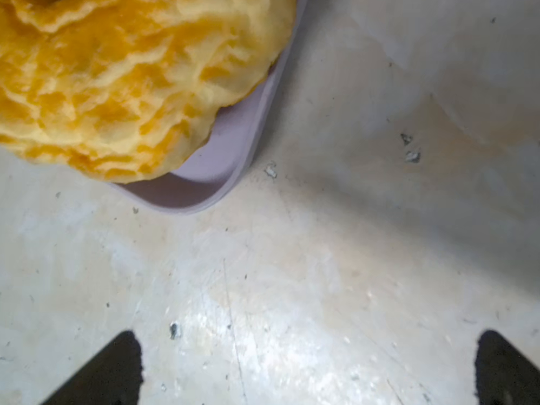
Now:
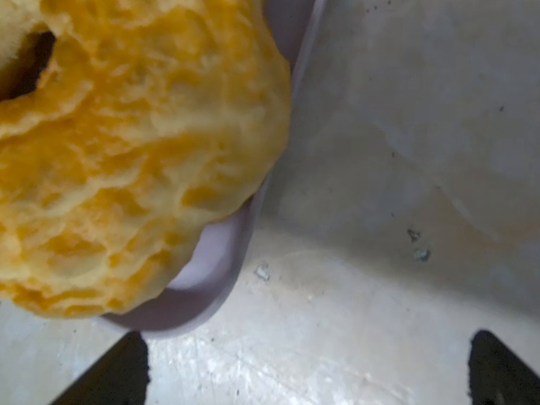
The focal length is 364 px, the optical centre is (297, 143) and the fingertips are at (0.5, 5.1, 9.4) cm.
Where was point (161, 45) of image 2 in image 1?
out of view
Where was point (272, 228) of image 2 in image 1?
[281, 132]
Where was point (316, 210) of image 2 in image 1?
[319, 116]
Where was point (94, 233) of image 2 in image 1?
[130, 102]
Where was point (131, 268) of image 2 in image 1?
[158, 136]
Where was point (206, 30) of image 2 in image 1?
out of view
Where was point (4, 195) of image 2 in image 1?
[65, 68]
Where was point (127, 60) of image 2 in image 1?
out of view
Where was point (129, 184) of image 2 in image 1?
[158, 60]
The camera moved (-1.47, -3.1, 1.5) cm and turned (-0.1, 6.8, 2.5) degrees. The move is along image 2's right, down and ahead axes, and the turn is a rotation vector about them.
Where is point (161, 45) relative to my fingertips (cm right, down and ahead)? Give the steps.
Same point in image 1: out of view, so can't triangulate
Depth by eye ≈ 8.3 cm
Right of the camera = (x - centre x) · depth / focal length = (161 - 297) · 8.3 / 364 = -3.1 cm
Down from the camera = (y - centre y) · depth / focal length = (45 - 143) · 8.3 / 364 = -2.2 cm
Offset = (right, down, depth) - fingertips = (-3.1, -2.2, 8.3) - (0.5, 5.1, 9.4) = (-3.6, -7.3, -1.1) cm
Would the fingertips close on that exact spot? no
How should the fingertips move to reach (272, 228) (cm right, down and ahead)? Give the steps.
Same point in image 1: (281, 132)
Lens distortion: small
Without the rotation = (281, 132) rotated by (0.1, -6.8, -2.5) degrees = (237, 133)
Disparity in y = 133 - 228 = -95 px
Pixels from centre = 133 - 143 = -10 px
Depth = (focal length · move down - pixels from centre · move ahead) / disparity = (364 · (-3.1) - (-10) · 1.5) / (-95) = (-1128.4 - (-15)) / (-95) = -1113.4 / (-95) = 11.7 cm
Right of the camera ≈ -0.8 cm
Down from the camera ≈ 2.6 cm
Offset = (right, down, depth) - fingertips = (-0.8, 2.6, 11.7) - (0.5, 5.1, 9.4) = (-1.3, -2.5, 2.3) cm
Would the fingertips close on that exact spot? no
